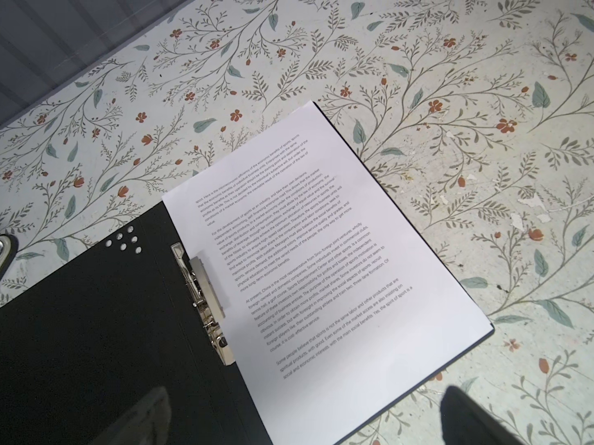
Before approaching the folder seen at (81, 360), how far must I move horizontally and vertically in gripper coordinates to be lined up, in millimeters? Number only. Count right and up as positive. -236, -149
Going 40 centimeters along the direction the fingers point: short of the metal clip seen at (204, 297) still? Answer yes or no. no
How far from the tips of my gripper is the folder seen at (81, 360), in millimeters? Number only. 319
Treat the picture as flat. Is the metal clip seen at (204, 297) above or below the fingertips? above
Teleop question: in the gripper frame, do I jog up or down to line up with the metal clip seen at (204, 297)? down
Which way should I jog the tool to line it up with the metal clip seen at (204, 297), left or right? left
